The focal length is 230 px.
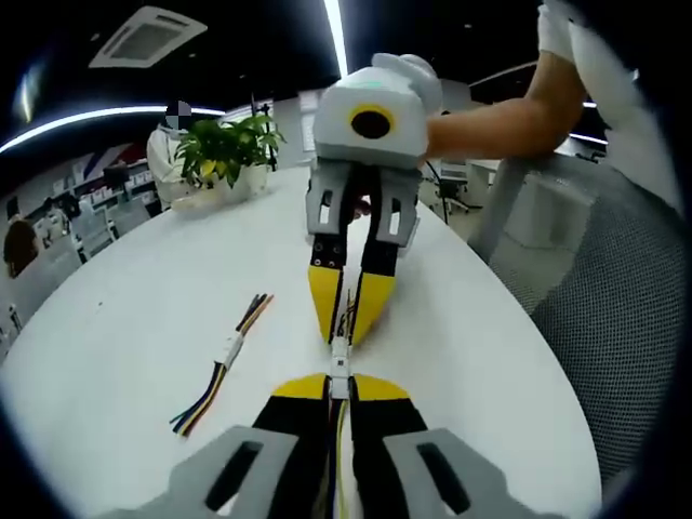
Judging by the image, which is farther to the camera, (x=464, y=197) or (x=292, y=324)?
(x=464, y=197)

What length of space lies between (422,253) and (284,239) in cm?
21.2

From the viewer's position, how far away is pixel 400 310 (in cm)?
19.3

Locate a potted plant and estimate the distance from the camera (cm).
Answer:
(226,151), 56.0 cm

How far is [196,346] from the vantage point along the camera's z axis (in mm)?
163

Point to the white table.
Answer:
(141, 324)

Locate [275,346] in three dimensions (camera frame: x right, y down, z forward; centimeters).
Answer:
(-5.3, 6.1, 16.6)

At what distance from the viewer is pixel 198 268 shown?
0.970 feet

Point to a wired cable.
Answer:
(340, 415)

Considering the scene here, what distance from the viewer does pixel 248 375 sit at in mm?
141

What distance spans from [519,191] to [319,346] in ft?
1.024

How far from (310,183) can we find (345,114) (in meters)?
0.061

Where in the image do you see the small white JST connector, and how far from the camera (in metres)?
[340,360], 0.129 metres

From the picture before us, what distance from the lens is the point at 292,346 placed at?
0.543ft

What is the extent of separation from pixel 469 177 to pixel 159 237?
390.9 centimetres

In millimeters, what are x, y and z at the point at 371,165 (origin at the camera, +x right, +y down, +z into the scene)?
(21, -78, 162)

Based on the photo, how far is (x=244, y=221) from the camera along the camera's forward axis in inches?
19.06

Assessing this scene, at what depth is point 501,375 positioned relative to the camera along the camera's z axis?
11.8 centimetres

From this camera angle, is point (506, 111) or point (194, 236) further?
point (194, 236)

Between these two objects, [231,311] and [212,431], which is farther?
[231,311]

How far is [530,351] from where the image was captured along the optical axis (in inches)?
5.01
